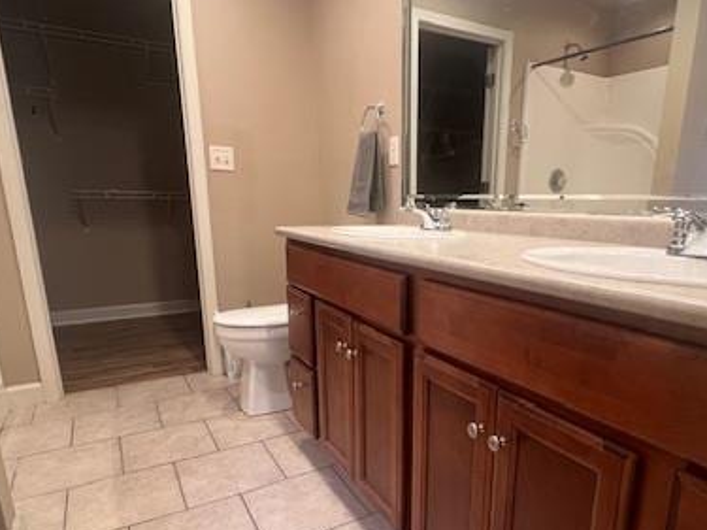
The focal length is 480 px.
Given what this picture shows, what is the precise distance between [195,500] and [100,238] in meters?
3.01

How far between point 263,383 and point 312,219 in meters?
1.04

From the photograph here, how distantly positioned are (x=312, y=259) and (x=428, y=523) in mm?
878

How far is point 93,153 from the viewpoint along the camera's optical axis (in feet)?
13.1

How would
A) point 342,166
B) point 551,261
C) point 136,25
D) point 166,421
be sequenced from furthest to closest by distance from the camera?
point 136,25 → point 342,166 → point 166,421 → point 551,261

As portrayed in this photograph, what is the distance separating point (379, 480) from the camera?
49.9 inches

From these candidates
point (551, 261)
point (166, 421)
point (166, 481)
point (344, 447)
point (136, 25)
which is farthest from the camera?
point (136, 25)

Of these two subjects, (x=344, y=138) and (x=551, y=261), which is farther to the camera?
(x=344, y=138)

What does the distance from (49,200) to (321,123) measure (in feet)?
7.66

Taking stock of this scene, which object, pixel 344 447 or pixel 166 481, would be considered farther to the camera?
pixel 166 481

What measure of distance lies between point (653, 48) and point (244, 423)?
2.00 meters

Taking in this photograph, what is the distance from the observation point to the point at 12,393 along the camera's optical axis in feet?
7.86

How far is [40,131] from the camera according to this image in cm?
386

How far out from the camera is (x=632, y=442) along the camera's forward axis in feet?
1.94

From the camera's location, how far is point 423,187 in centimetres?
203

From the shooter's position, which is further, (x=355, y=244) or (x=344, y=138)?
(x=344, y=138)

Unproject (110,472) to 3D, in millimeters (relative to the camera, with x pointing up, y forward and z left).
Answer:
(-776, 1802, 879)

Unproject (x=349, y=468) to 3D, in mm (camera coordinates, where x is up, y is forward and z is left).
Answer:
(-632, 1423, 6)

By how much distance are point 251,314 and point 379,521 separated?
3.83 ft

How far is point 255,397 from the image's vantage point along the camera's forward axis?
2253 mm

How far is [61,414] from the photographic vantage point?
232 centimetres

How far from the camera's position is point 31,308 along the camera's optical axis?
7.88 feet

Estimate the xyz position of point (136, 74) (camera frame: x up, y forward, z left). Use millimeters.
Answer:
(1367, 4073, 1573)
